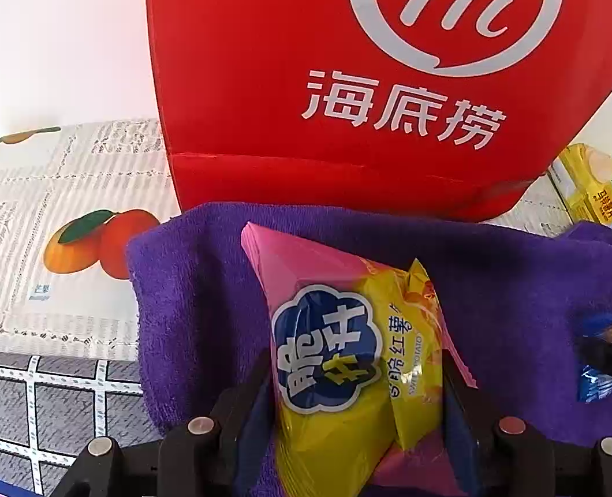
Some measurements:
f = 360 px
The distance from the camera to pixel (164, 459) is 6.3 cm.
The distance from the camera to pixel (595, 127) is 28.5 cm.
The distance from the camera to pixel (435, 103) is 14.2 cm.
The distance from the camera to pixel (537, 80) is 12.3 cm.
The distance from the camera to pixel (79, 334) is 15.6 cm.
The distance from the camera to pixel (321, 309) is 10.9 cm.
